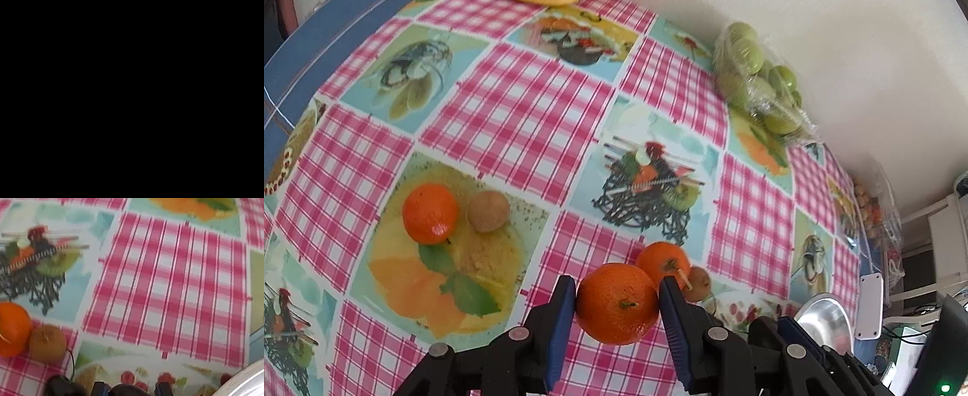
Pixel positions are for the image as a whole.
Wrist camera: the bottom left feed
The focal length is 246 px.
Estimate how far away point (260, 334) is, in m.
0.179
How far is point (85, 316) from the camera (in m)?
0.177
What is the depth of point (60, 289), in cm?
18.5
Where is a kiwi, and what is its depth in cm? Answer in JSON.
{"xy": [47, 343], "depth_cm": 14.6}
